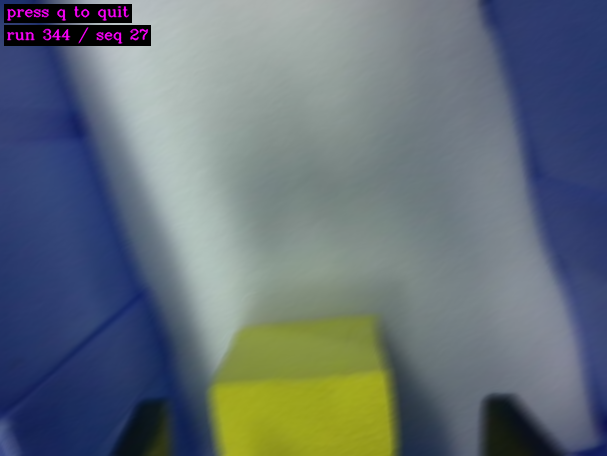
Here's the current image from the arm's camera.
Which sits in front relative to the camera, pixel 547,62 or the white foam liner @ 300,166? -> pixel 547,62
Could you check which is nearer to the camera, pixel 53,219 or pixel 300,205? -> pixel 53,219
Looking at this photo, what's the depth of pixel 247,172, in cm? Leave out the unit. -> 22.9
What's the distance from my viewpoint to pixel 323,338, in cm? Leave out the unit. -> 21.4
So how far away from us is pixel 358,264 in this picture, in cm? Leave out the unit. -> 22.7
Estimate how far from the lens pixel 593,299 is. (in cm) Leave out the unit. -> 20.2
